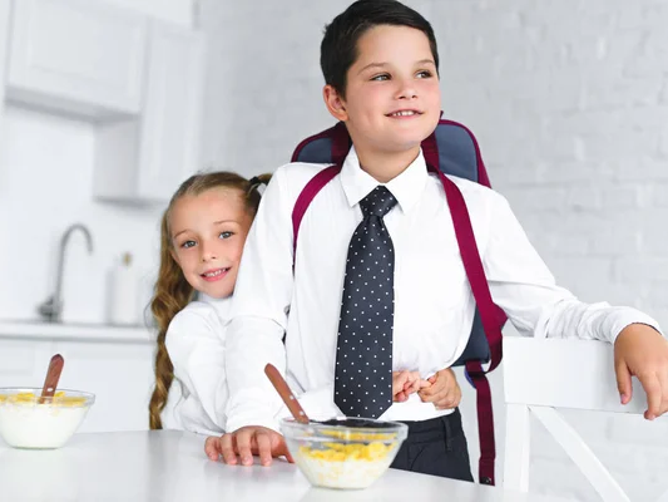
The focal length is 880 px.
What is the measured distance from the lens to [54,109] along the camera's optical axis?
3.60 meters

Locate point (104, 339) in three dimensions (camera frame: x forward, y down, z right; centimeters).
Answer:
(312, 31, -81)

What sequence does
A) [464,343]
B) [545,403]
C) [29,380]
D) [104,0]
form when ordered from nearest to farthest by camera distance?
[545,403], [464,343], [29,380], [104,0]

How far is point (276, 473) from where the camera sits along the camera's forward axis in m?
0.92

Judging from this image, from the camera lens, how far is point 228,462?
97cm

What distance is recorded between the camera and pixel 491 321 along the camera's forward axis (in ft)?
4.42

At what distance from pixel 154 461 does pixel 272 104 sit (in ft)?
10.1

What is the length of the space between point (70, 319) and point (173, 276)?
7.06 ft

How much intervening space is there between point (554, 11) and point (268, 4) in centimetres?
146

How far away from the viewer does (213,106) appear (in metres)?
4.14

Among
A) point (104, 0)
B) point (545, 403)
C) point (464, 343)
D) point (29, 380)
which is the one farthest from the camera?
point (104, 0)

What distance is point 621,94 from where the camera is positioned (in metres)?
2.82

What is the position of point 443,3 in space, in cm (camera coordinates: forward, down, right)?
(334, -93, 41)

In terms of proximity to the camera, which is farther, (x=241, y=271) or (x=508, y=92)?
(x=508, y=92)

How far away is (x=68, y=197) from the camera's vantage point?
3663 millimetres

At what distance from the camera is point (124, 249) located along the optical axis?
152 inches

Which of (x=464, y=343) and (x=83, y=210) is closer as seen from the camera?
(x=464, y=343)

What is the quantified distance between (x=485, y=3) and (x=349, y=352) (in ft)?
7.33

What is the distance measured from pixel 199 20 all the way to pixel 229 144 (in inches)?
23.4

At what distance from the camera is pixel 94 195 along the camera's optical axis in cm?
373

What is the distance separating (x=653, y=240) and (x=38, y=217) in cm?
234

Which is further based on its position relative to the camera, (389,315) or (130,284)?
(130,284)

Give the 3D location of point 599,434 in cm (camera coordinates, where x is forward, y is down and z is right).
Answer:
(277, 57, 83)
